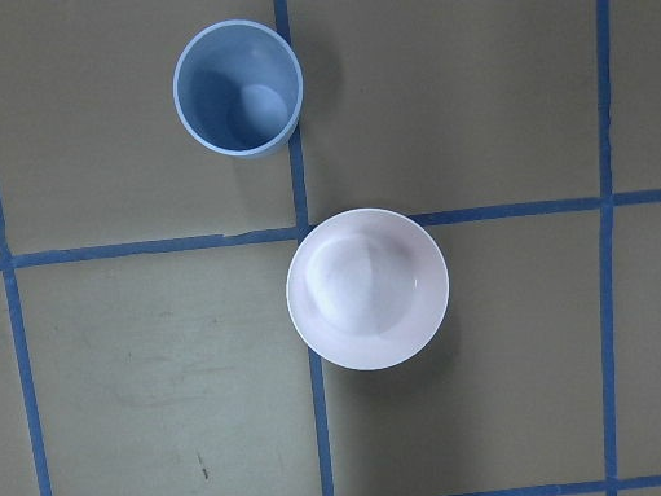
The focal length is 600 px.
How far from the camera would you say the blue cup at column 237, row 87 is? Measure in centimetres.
45.9
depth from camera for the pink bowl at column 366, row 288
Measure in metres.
0.484
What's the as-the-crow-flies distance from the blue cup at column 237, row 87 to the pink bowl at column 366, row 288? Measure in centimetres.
18.5
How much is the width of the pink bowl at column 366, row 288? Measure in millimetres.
123
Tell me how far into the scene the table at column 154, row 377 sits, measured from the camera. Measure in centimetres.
49.8
